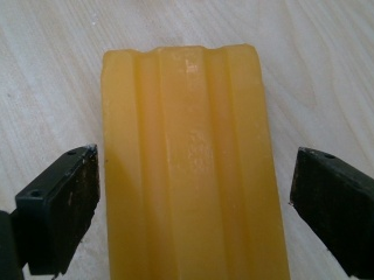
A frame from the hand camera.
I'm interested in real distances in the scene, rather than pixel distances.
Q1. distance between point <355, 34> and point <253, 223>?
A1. About 5.4 inches

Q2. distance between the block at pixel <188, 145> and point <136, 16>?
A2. About 3.4 inches

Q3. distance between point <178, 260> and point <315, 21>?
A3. About 6.2 inches

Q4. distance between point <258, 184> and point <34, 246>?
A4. About 3.3 inches

